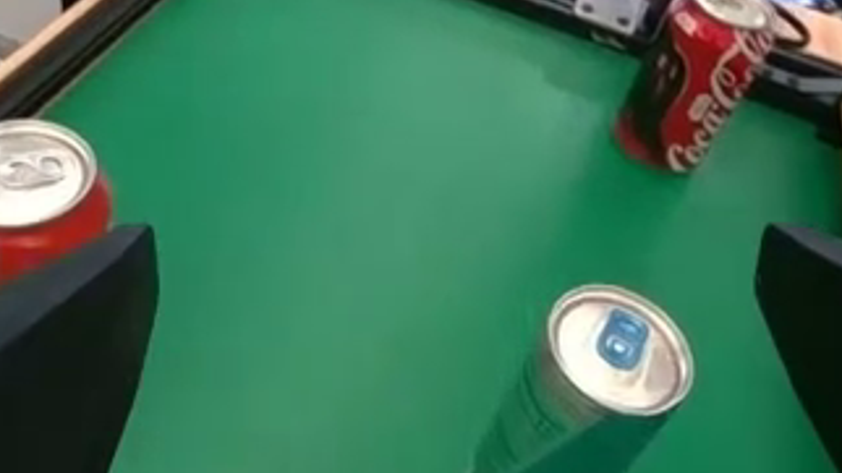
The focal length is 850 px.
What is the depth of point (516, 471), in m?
0.32
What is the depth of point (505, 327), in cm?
46.5
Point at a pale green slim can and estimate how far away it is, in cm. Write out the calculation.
Location: (581, 403)
Edges: (508, 395), (633, 460)
Span in pixels = √((633 - 508)² + (460 - 395)²) = 141 px
Physical span ≈ 4.8 cm
Distance from the camera = focal length × physical span / span in pixels = 850 × 4.8 / 141 = 28.9 cm
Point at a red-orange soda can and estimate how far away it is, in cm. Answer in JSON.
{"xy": [19, 205], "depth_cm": 29.6}
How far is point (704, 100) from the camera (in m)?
0.53
